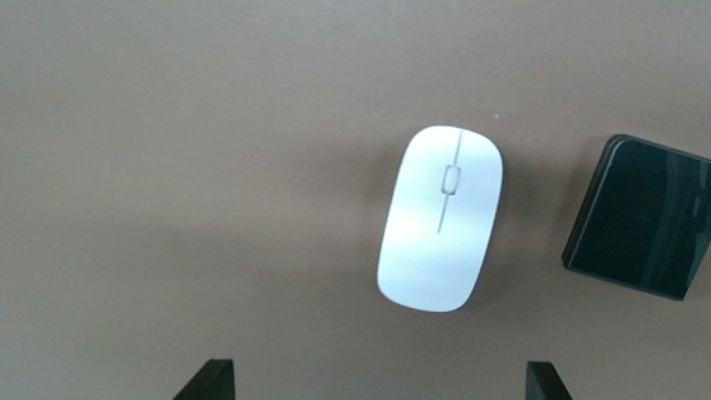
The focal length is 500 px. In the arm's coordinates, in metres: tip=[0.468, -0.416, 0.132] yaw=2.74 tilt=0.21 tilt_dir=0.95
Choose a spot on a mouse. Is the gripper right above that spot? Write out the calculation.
Mouse: at (443, 206)
Where the gripper would land: (403, 231)
Error right in the picture ≈ 0.023 m
Error up in the picture ≈ 0.015 m
Picture right, in the arm's axes = (cos(yaw), sin(yaw)) = (cos(2.74), sin(2.74)) = (-0.920, 0.391)
Picture up, in the arm's axes = (-sin(yaw), cos(yaw)) = (-0.391, -0.920)
Move = error right × picture right + error up × picture up = 0.023 × (-0.920, 0.391) + 0.015 × (-0.391, -0.920) = (-0.027, -0.005) m
New position = tip + move = (0.468, -0.416) + (-0.027, -0.005) = (0.441, -0.421) m
Length of the move = √((-0.027)² + (-0.005)²) = 0.027 m
Lined up (within 0.02 m)? 0.027 ≥ 0.02, so no
